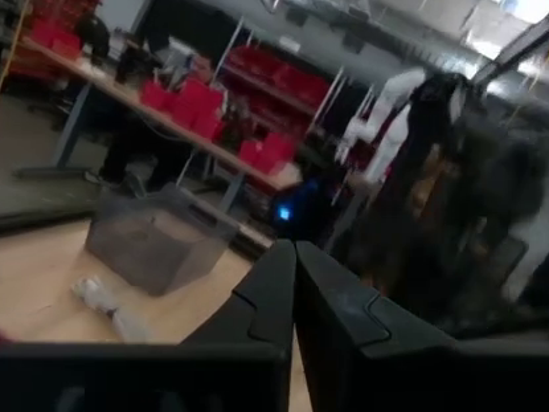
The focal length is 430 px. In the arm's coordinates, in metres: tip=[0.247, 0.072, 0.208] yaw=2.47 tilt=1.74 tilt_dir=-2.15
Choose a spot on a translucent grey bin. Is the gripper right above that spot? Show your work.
Translucent grey bin: pixel (158, 239)
Spot straight below the gripper: below the picture
Error right in the picture ~ -0.063 m
Error up in the picture ~ 0.382 m
Picture right, in the arm's axes = (cos(yaw), sin(yaw)) = (cos(2.47), sin(2.47)) = (-0.783, 0.622)
Picture up, in the arm's axes = (-sin(yaw), cos(yaw)) = (-0.622, -0.783)
Move = error right * picture right + error up * picture up = -0.063 * (-0.783, 0.622) + 0.382 * (-0.622, -0.783) = (-0.188, -0.338) m
Target = tip + move = (0.247, 0.072) + (-0.188, -0.338) = (0.059, -0.266) m
Length of the move = sqrt((-0.188)**2 + (-0.338)**2) = 0.387 m
Lined up (within 0.02 m)? 0.387 >= 0.02, so no
